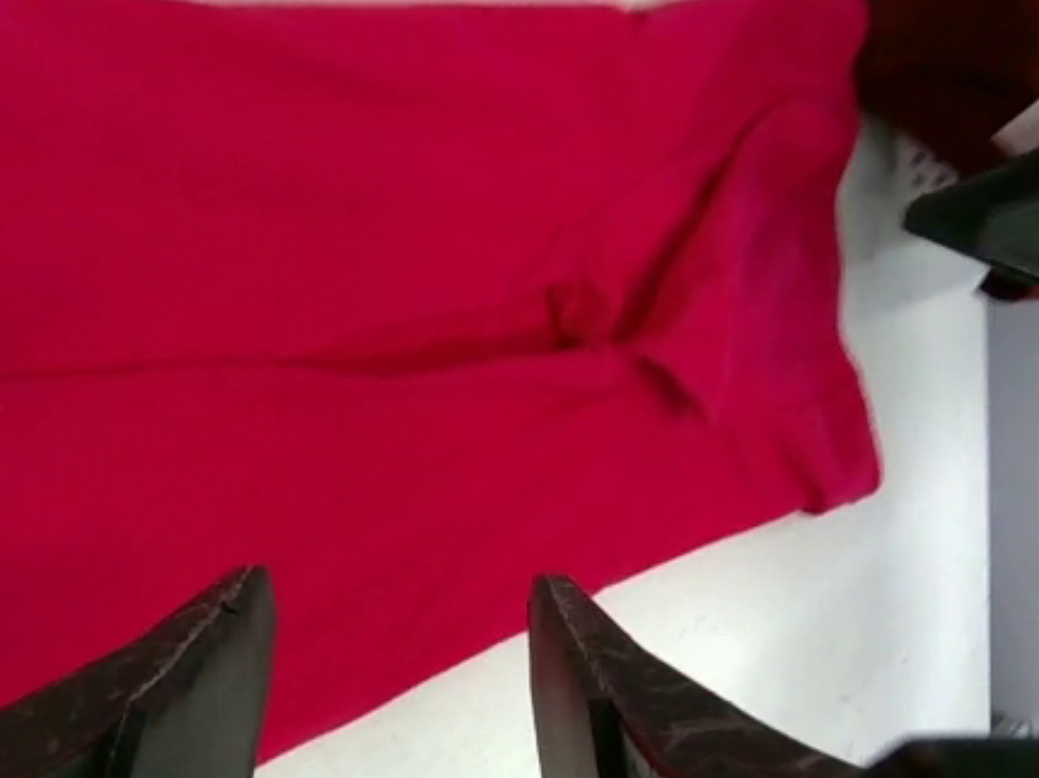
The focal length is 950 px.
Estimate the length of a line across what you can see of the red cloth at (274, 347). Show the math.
Physical size ≈ 20.8 cm
Edges: (272, 9), (277, 753)
Size in pixels = sqrt((277 - 272)^2 + (753 - 9)^2) = 744 px
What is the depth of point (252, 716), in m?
0.138
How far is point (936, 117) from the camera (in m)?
0.464
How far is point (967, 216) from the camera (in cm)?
38.5
